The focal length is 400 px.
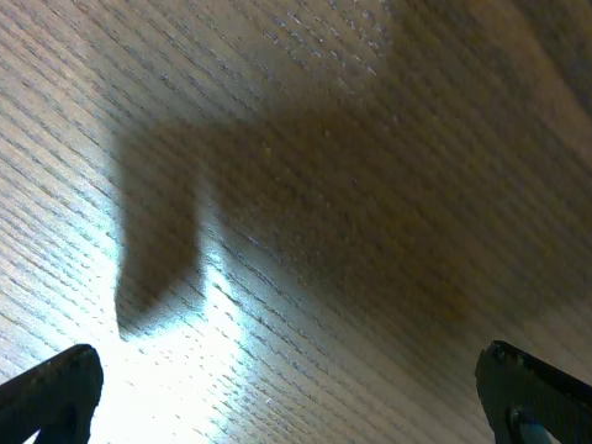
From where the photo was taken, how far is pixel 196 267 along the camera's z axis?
0.329ft

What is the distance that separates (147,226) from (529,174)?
91mm

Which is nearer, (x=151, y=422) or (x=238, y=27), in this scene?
(x=238, y=27)

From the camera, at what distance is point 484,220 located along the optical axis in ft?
0.313

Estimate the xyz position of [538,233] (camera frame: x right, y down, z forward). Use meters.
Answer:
(0.058, 0.003, 0.096)

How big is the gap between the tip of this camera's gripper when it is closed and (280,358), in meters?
0.013

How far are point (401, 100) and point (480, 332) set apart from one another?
63 mm

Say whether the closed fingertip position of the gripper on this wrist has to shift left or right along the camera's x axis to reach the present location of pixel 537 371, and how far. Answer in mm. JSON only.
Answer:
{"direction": "right", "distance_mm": 48}

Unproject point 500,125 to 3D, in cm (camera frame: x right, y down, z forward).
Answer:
(4.5, -2.1, 8.9)

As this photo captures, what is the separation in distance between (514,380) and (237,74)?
86 mm

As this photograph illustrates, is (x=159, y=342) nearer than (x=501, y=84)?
No

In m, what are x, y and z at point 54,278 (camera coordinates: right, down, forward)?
(-0.062, 0.014, 0.102)

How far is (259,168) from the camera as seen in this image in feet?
0.303

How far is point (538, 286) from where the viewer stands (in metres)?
0.101

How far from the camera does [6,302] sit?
0.104 m

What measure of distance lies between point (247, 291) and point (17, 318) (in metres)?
0.063

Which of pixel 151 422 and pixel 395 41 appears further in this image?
pixel 151 422

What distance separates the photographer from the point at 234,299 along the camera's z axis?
0.337 feet

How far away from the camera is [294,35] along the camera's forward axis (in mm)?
84

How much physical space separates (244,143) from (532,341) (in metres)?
0.090

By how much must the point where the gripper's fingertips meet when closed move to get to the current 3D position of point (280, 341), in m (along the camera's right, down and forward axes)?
(-0.002, -0.002, 0.011)

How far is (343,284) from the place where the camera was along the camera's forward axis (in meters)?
0.101

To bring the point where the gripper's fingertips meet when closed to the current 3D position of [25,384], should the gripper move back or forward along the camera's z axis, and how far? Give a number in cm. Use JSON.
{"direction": "back", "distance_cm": 2.5}

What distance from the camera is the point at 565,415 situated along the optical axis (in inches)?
2.65

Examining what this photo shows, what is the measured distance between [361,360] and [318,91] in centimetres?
7.0
